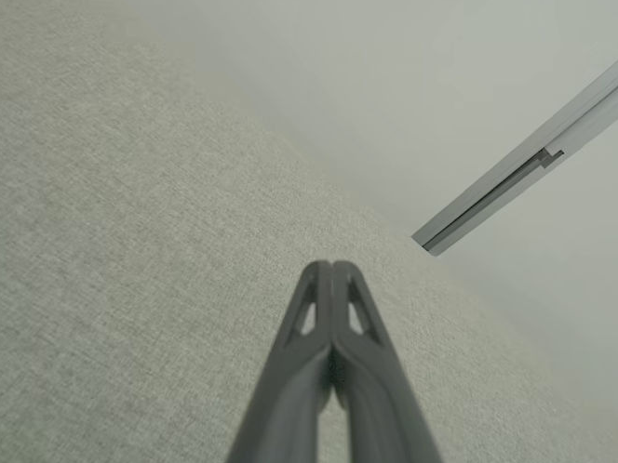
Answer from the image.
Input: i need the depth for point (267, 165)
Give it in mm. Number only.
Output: 360
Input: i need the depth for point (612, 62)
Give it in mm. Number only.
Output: 589
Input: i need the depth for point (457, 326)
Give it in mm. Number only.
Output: 368
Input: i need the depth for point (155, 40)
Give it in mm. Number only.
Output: 397
